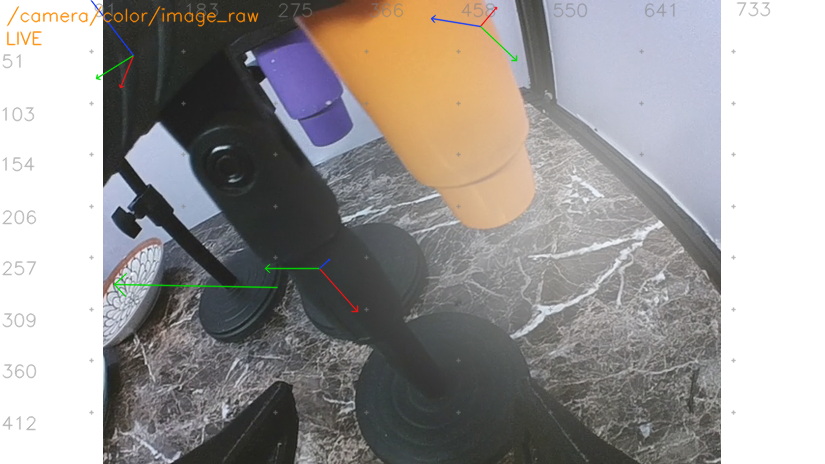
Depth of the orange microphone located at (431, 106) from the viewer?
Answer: Approx. 54 mm
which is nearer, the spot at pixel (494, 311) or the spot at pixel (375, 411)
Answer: The spot at pixel (375, 411)
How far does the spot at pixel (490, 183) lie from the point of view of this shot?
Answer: Approx. 69 mm
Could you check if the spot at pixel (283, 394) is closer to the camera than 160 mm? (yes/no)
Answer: Yes
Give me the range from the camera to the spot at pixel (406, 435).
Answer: Approx. 165 mm
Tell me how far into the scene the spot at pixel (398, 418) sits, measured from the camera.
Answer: Approx. 173 mm
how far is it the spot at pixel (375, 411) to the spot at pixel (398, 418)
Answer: Approx. 17 mm
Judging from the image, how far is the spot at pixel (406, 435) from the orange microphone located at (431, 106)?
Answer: Approx. 177 mm
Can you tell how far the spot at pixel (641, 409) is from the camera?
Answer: Approx. 136 mm
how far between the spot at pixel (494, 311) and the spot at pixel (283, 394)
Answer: Approx. 163 mm
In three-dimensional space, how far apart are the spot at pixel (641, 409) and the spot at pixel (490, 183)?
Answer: Approx. 174 mm
